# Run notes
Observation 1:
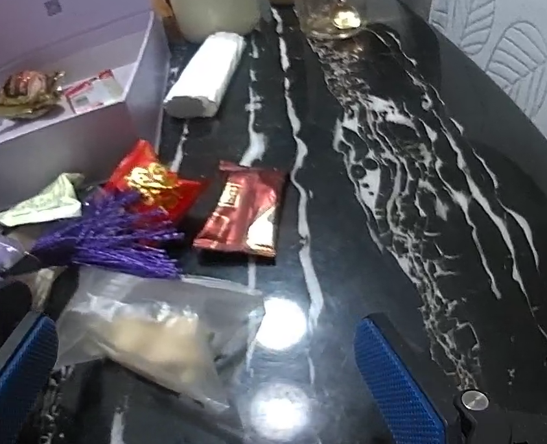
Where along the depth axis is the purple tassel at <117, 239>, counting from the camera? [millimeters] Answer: 187 mm
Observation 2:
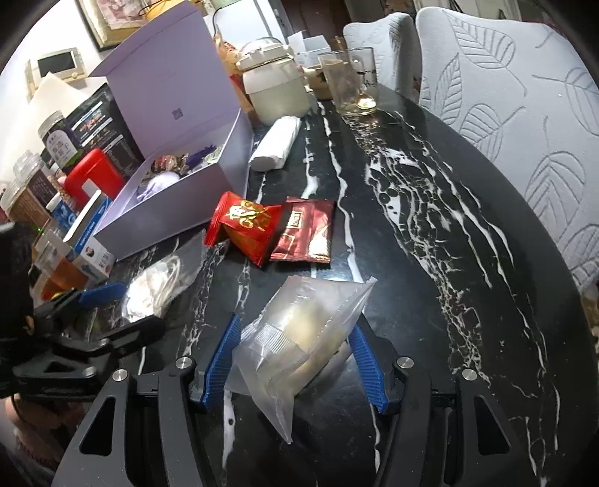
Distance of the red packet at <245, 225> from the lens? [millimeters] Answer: 168 mm
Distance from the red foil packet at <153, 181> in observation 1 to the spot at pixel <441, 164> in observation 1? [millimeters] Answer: 170 mm
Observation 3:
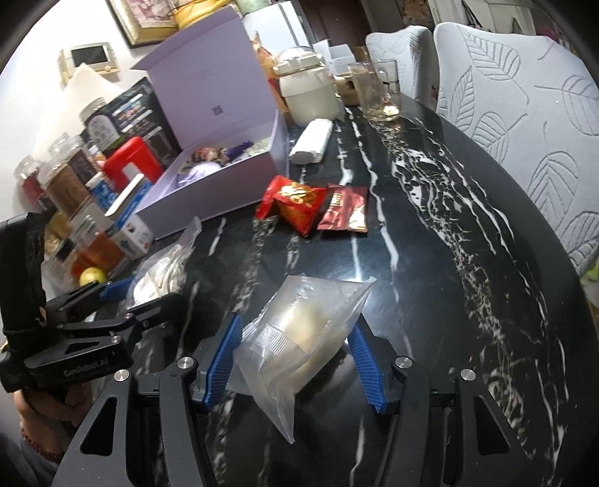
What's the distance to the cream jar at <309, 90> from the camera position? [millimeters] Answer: 322 mm
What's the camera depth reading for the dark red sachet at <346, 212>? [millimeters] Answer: 199 mm
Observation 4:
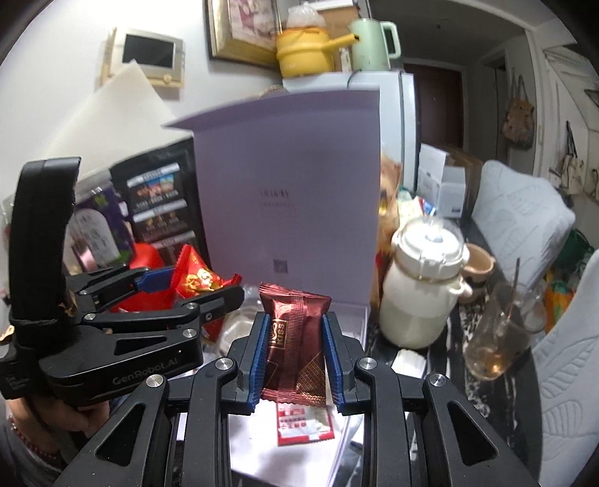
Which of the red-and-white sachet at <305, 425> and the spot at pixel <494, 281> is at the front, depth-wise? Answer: the red-and-white sachet at <305, 425>
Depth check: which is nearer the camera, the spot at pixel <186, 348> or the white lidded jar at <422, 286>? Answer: the spot at pixel <186, 348>
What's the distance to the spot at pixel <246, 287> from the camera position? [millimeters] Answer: 313 mm
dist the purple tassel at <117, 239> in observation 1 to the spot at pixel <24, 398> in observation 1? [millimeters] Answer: 114 mm
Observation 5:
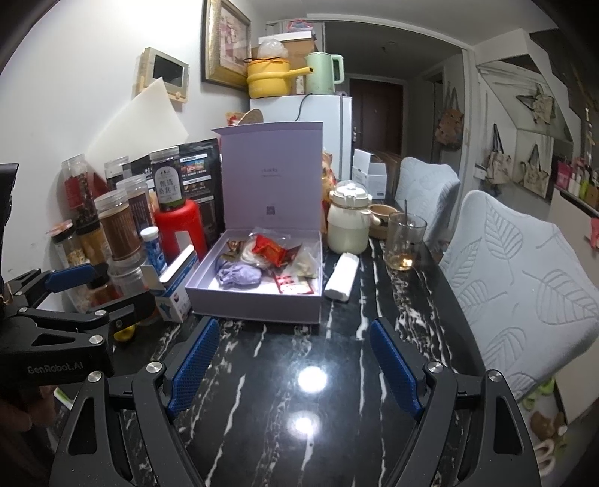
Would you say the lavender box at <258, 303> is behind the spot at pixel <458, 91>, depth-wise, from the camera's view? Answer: no
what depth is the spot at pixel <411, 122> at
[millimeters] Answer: 2884 mm
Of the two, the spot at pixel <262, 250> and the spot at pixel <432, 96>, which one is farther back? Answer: the spot at pixel <432, 96>
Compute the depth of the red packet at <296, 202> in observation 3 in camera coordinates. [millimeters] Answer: 202 mm
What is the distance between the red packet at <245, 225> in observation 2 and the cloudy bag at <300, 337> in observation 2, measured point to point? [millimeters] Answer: 97 mm
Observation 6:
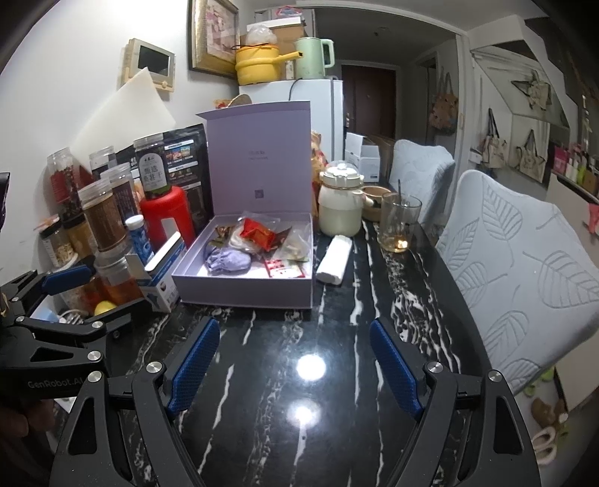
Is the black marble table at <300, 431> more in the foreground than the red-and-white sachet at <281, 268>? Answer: yes
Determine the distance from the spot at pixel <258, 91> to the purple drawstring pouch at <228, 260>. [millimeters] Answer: 956 mm
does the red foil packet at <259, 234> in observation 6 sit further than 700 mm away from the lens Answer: no
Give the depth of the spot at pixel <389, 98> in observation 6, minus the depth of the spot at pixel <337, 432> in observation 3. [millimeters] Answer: 2813 mm
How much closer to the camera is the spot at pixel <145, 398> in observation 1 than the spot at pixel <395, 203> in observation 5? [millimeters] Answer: 726 mm
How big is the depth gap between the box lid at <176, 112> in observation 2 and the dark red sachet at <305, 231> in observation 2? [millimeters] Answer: 143 mm
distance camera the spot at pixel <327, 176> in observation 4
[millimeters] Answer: 226 mm
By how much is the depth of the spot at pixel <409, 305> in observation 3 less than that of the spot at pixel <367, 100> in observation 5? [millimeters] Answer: 2912 mm
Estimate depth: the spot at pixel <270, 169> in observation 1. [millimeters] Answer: 240 mm
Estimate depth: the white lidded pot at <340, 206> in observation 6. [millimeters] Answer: 449 mm
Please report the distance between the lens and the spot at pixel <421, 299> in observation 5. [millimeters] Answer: 387 mm
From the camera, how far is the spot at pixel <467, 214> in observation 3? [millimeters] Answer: 161 mm
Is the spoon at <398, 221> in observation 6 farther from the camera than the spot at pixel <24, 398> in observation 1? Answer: yes
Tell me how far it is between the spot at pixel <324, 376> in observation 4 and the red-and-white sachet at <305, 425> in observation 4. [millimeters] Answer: 148 mm
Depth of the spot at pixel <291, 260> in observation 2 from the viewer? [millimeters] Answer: 161 mm
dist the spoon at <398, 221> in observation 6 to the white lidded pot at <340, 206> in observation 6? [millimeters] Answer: 120 mm
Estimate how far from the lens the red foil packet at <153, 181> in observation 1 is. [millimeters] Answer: 208 mm
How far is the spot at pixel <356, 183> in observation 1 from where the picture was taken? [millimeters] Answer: 227 mm
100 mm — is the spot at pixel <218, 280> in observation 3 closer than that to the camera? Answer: no
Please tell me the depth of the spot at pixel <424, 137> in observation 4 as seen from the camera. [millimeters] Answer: 2945 mm
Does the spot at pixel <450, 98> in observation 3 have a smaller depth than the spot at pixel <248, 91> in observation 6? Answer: yes
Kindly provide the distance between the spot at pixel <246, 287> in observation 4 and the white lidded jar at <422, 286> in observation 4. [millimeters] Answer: 223 mm
